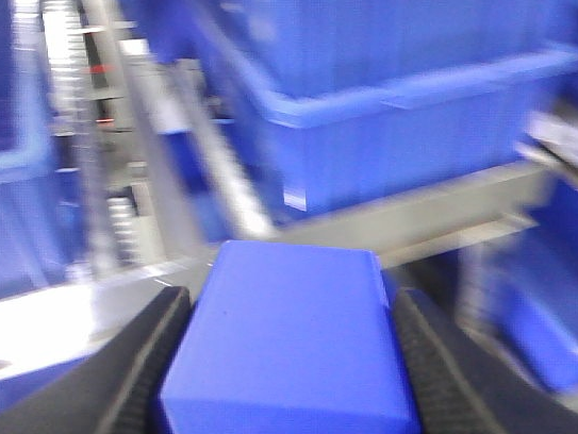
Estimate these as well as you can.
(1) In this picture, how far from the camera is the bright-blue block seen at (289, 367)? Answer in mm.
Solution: 93 mm
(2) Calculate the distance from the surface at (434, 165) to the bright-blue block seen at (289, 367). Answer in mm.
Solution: 595 mm
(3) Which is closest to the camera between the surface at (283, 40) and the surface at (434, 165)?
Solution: the surface at (283, 40)
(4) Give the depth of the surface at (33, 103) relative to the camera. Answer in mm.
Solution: 517 mm
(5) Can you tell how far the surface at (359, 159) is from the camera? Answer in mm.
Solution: 602 mm
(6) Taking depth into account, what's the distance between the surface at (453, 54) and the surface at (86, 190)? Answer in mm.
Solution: 448 mm
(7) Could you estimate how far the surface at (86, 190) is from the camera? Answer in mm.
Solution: 624 mm
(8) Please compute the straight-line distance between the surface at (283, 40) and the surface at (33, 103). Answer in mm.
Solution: 252 mm
